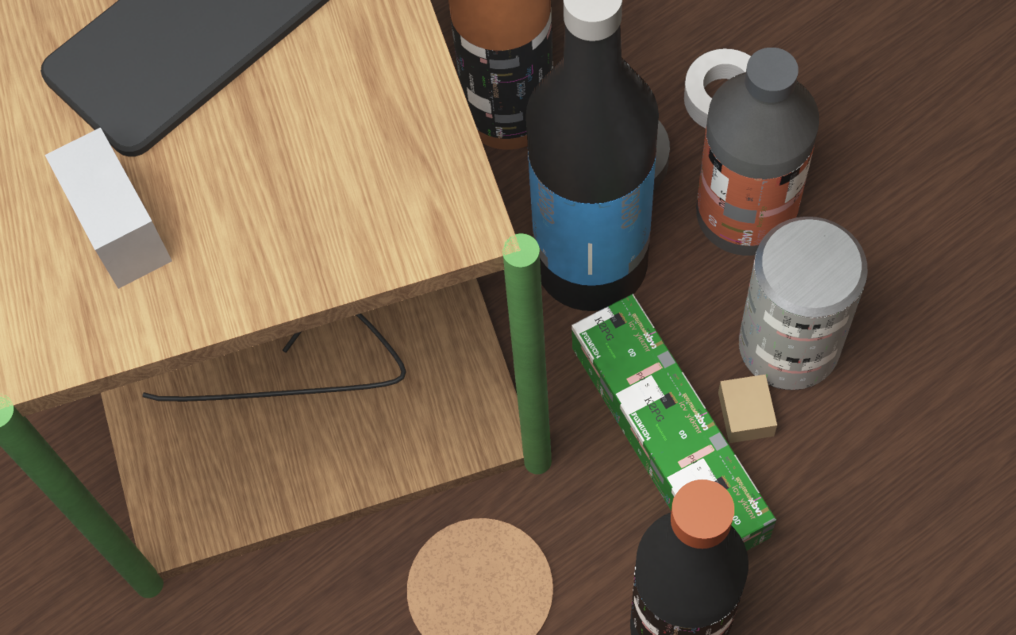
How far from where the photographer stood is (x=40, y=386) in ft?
2.54

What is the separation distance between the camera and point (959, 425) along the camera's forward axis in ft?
3.49

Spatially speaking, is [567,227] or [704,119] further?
[704,119]

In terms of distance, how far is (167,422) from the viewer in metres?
1.07

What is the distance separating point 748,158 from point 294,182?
0.32 m

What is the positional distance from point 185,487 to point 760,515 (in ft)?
1.18

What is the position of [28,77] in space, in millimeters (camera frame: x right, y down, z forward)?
(-243, -122, 846)

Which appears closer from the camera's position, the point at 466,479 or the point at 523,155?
the point at 466,479

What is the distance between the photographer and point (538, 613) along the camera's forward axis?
1.02m

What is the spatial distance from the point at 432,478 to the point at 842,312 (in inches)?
10.79

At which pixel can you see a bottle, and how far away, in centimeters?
[756,152], 100.4 centimeters

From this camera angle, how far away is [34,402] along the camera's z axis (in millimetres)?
776

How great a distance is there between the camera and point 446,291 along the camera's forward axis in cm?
110.2

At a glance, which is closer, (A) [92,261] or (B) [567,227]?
(A) [92,261]

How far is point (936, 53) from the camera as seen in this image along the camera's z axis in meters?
1.18

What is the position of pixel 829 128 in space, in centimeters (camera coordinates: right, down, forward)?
(22.3, -13.1, 115.7)

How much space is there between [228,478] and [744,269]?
1.199ft

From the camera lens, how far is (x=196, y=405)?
3.530ft
